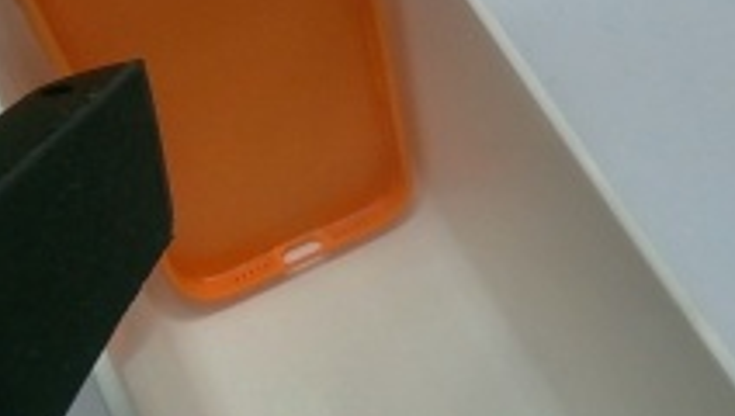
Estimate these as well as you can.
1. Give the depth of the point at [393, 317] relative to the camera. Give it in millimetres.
225 mm
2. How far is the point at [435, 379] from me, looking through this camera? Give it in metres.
0.217 m
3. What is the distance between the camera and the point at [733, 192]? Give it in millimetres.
243 mm
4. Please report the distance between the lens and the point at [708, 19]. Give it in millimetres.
274 mm
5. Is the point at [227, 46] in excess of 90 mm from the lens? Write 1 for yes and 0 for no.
1
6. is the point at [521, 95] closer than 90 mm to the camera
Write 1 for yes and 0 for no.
0
